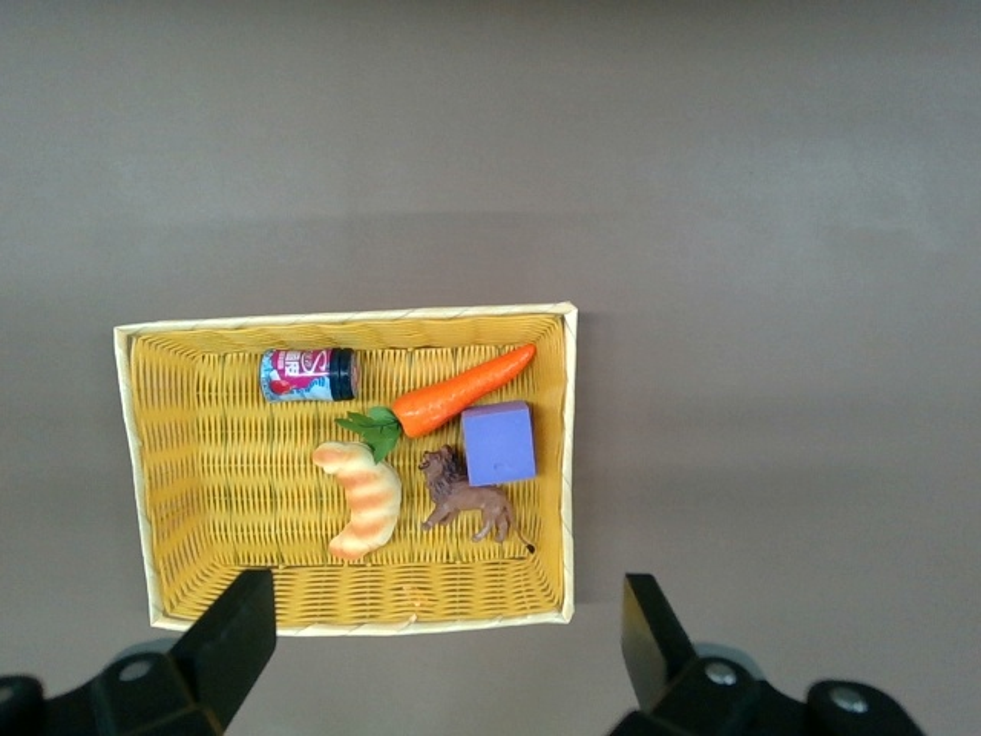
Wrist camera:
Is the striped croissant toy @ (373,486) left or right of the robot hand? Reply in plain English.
Horizontally, the striped croissant toy @ (373,486) is offset from the gripper to the left.
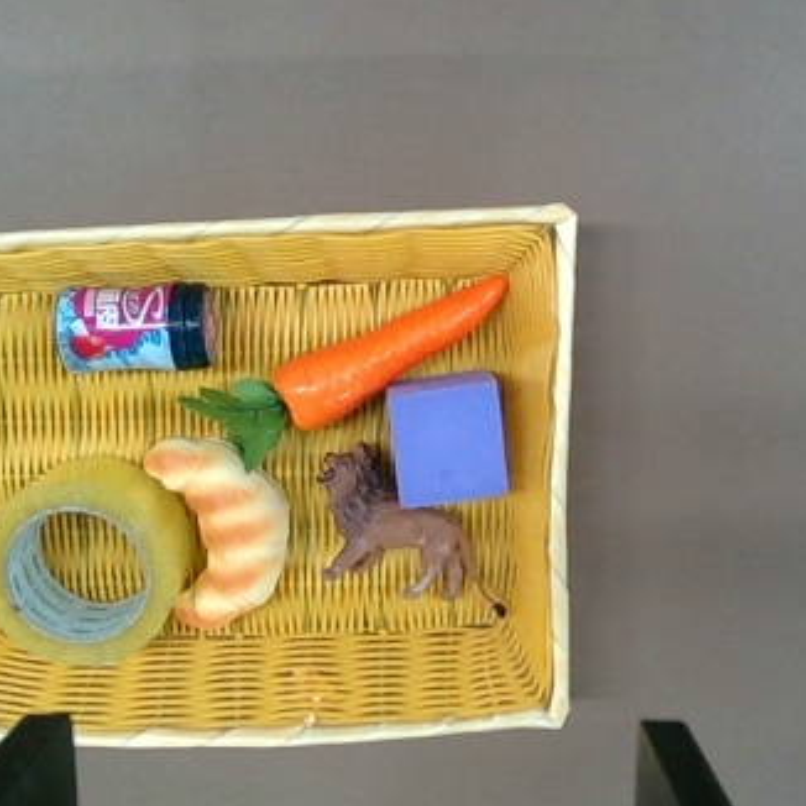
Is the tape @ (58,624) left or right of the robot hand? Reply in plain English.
Horizontally, the tape @ (58,624) is offset from the gripper to the left.
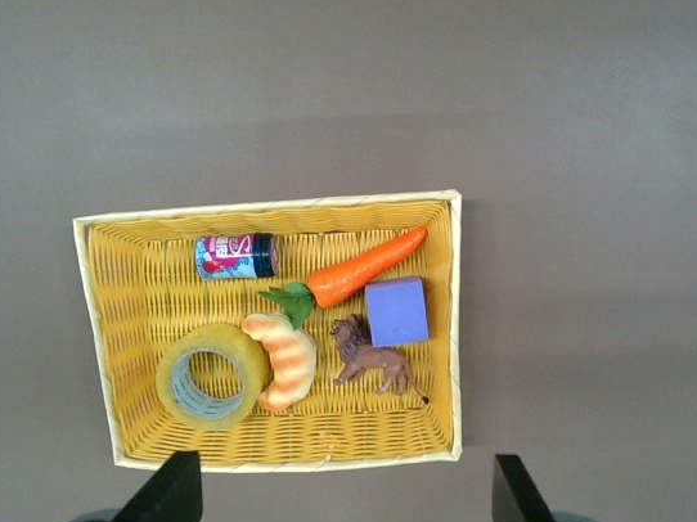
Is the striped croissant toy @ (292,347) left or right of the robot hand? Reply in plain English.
Horizontally, the striped croissant toy @ (292,347) is offset from the gripper to the left.
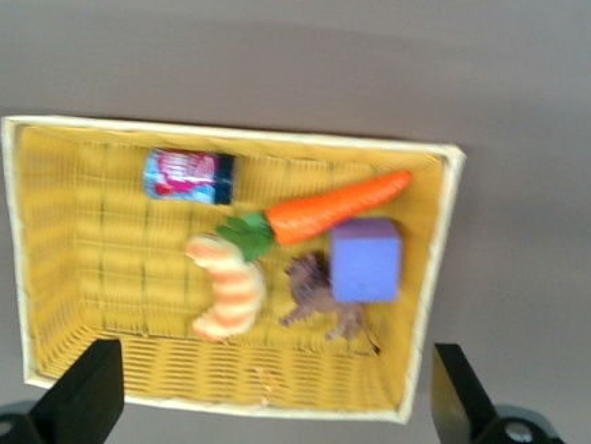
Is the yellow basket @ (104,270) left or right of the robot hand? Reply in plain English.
Horizontally, the yellow basket @ (104,270) is offset from the gripper to the left.
